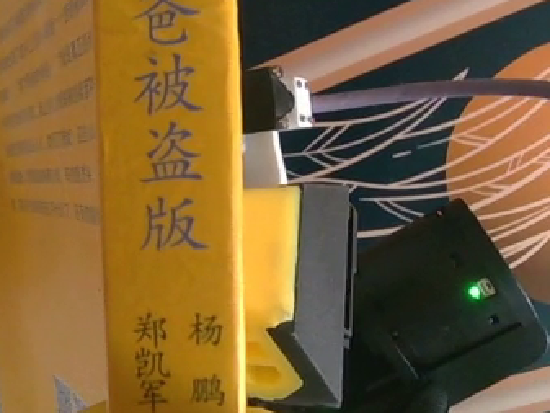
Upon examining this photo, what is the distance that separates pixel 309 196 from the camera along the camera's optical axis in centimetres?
15.9

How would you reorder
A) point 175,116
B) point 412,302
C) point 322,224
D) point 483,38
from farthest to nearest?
point 483,38 → point 412,302 → point 322,224 → point 175,116

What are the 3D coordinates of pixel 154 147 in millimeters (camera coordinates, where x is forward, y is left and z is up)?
(60, 11, 6)

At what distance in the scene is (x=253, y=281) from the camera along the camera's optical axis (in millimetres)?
141

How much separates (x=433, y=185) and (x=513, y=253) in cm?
9.0

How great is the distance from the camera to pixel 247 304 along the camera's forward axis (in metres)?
0.139

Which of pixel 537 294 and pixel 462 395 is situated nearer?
pixel 462 395

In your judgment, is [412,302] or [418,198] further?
[418,198]

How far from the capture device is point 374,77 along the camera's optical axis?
573 millimetres

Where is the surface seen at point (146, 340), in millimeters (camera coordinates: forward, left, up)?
(60, 12, -13)

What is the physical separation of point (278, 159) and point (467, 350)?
0.112 meters

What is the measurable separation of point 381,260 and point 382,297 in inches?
0.64

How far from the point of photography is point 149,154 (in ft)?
0.197

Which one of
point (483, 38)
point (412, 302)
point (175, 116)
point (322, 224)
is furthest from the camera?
point (483, 38)

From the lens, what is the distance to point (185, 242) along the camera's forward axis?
2.37 inches

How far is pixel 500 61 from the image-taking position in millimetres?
560

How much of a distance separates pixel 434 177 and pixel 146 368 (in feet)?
1.797

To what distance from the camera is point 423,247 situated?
272mm

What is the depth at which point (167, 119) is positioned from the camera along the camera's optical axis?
0.196 ft

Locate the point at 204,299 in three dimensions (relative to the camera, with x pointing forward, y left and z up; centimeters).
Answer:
(6.0, 0.7, -0.9)

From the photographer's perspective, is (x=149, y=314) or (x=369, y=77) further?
(x=369, y=77)

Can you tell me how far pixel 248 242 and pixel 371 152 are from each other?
45.6cm
